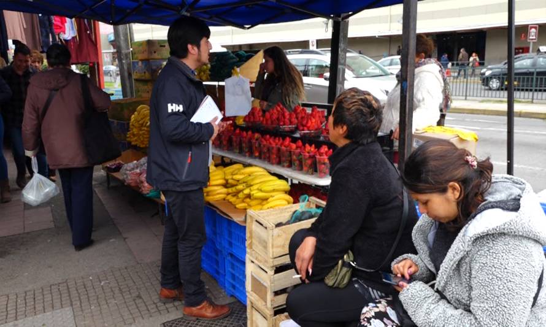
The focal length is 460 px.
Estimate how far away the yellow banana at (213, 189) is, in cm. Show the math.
Endpoints: (204, 190), (225, 187)
Real size ≈ 18.9 cm
Size in pixels = √((225 - 204)² + (190 - 187)²) = 21 px
Depth = focal length × real size / size in pixels = 460 × 18.9 / 21 = 414.0 cm
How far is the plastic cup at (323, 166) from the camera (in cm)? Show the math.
Endpoints: (322, 156), (323, 177)
Real size ≈ 16.9 cm
Size in pixels = √((323 - 322)² + (177 - 156)²) = 21 px
Depth = focal length × real size / size in pixels = 460 × 16.9 / 21 = 370.2 cm
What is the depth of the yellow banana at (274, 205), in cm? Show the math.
Endpoints: (261, 208), (288, 202)
Real size ≈ 21.8 cm
Size in pixels = √((288 - 261)² + (208 - 202)²) = 28 px
Depth = focal length × real size / size in pixels = 460 × 21.8 / 28 = 358.1 cm
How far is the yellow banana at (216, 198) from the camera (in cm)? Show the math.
Endpoints: (204, 198), (227, 196)
Real size ≈ 19.4 cm
Size in pixels = √((227 - 204)² + (198 - 196)²) = 23 px
Depth = focal length × real size / size in pixels = 460 × 19.4 / 23 = 388.0 cm
